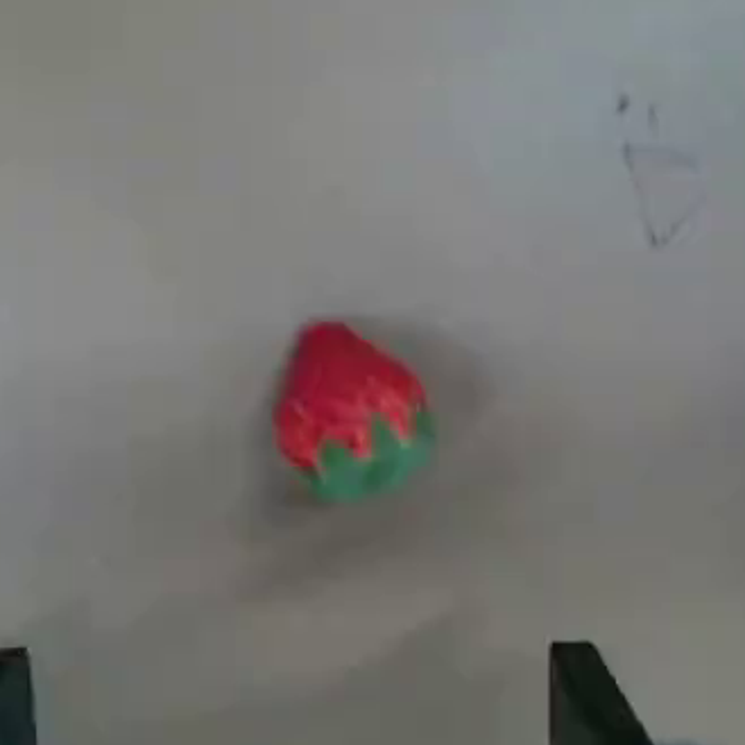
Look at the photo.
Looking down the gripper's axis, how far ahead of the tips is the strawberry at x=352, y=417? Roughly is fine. 0.02 m or so.
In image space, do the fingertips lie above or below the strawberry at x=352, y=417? The fingertips appear below the strawberry at x=352, y=417 in the photo.
